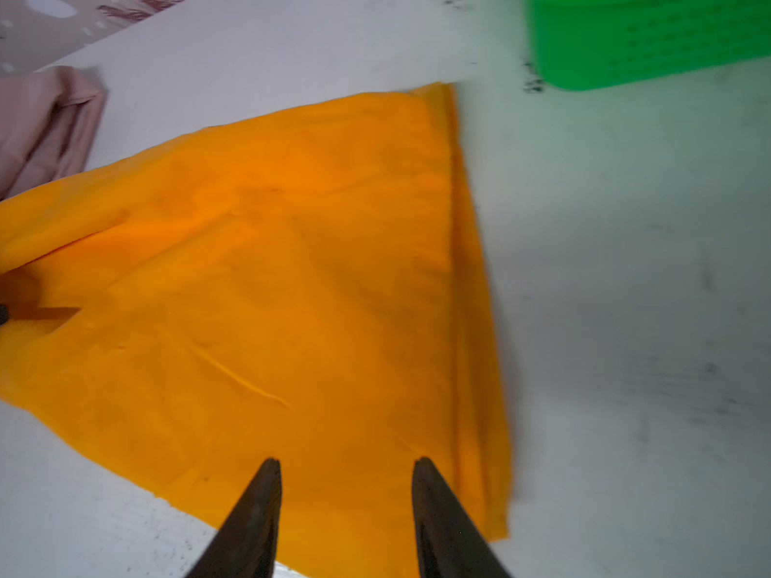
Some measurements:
Tell the distance of the fingers tips to the basket @ (602, 43). Give it in inches. Just the number.
Answer: 8.7
Am I, at my fingertips, closer than 10 in to the fabric @ (242, 284)? True or false?
Answer: True.
